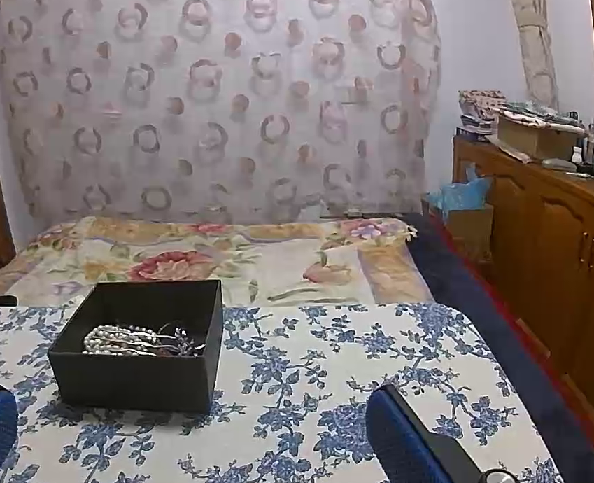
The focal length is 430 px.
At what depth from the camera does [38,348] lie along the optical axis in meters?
0.382

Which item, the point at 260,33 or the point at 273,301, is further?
the point at 260,33

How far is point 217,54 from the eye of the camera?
6.495 feet

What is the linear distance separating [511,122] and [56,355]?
74.19 inches

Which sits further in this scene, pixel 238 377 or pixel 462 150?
pixel 462 150

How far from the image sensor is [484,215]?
182.5 centimetres

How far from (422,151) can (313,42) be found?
30.80 inches

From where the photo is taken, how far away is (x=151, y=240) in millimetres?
1429

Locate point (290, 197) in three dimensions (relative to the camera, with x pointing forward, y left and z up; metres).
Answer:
(2.254, 0.030, 0.231)

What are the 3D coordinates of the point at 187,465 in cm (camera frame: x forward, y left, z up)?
(26.6, 7.0, -15.7)

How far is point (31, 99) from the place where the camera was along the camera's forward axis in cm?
190.2

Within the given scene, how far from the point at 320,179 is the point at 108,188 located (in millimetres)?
1120

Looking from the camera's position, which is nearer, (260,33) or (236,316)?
(236,316)

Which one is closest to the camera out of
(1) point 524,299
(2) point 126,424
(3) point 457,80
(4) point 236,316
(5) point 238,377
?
(2) point 126,424

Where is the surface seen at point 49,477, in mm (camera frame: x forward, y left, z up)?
(235, 167, -169)

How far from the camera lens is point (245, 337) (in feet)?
1.380

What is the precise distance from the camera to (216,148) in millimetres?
2132

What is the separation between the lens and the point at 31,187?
207.0 cm

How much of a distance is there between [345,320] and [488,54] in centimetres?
223.1

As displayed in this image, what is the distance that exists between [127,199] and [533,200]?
6.414 ft

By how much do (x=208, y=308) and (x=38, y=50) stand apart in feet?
7.103

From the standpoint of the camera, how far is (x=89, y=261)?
123.5 cm

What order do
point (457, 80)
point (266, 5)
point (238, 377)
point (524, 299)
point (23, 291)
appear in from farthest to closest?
1. point (457, 80)
2. point (266, 5)
3. point (524, 299)
4. point (23, 291)
5. point (238, 377)
